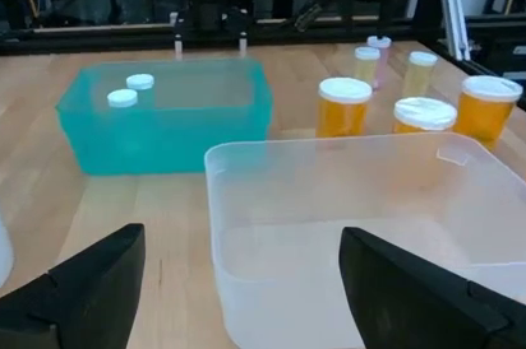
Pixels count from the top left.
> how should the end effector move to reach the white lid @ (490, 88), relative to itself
Right by 24.3 cm, up by 0.3 cm and forward by 27.5 cm.
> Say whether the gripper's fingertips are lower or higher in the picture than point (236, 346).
Higher.
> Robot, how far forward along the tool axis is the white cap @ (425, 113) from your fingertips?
22.7 cm.
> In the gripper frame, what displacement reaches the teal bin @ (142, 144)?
Left by 6.9 cm, down by 4.5 cm and forward by 26.1 cm.
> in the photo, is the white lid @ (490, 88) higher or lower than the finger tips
Higher.
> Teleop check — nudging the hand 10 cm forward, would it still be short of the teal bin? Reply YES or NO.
YES.
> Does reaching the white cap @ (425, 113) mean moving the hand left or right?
Right.
